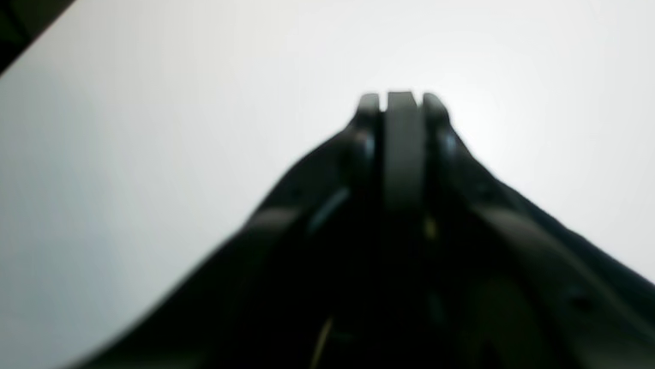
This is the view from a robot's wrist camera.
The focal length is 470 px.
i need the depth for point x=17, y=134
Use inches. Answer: 9.3 in from the camera.
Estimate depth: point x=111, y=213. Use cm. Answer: 22.7 cm, roughly.
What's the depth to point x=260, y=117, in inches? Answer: It's roughly 9.4 in from the lens.
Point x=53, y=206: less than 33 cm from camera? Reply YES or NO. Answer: YES
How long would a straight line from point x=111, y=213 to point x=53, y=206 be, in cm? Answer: Approximately 2.6 cm.
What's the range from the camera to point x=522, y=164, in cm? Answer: It's roughly 22.5 cm from the lens.
